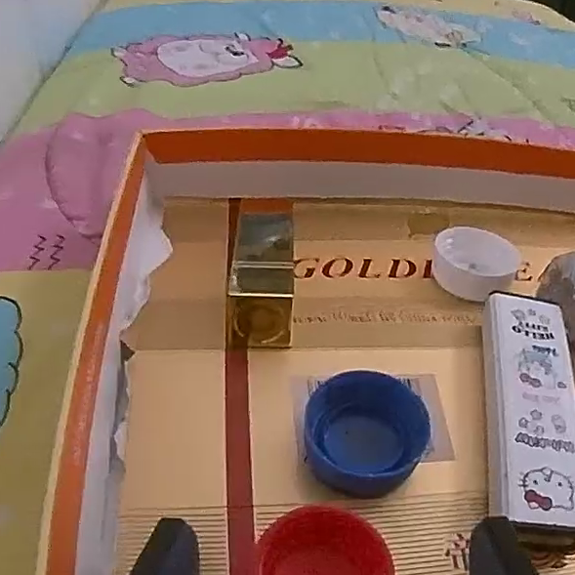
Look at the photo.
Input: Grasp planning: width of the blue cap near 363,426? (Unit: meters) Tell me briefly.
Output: 0.031 meters
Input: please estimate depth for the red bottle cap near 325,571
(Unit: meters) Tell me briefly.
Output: Roughly 0.129 meters.
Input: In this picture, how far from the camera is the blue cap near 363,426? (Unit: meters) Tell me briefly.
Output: 0.150 meters from the camera.
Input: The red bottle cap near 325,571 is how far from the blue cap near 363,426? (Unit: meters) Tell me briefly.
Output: Somewhere around 0.038 meters.
